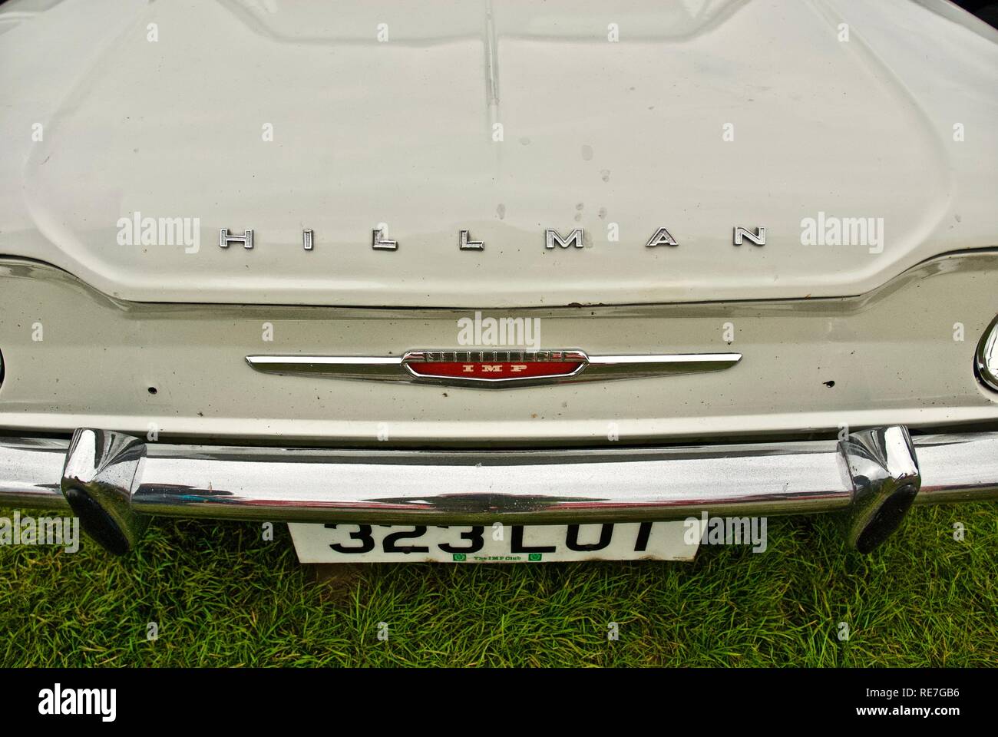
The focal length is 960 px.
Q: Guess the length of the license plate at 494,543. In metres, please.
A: 0.511 m
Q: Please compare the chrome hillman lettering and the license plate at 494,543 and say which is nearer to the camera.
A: The chrome hillman lettering
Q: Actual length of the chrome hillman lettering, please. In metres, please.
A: 0.583 m
